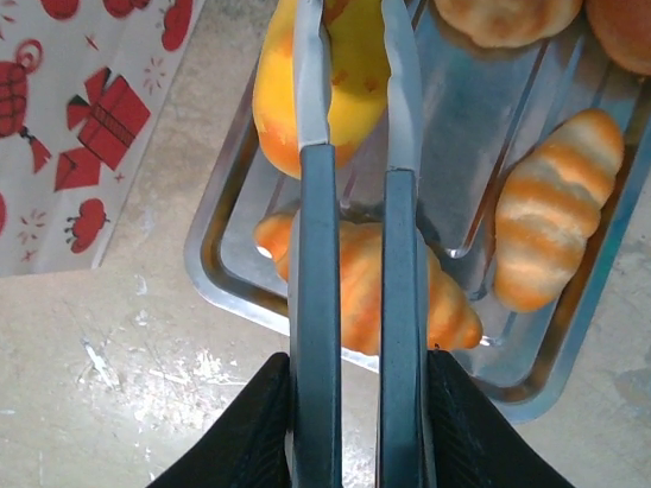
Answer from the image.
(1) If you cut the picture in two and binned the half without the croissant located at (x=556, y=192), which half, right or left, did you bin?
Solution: Left
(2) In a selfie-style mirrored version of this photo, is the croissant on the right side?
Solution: No
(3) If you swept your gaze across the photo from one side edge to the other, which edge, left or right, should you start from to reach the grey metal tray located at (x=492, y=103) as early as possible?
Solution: Right
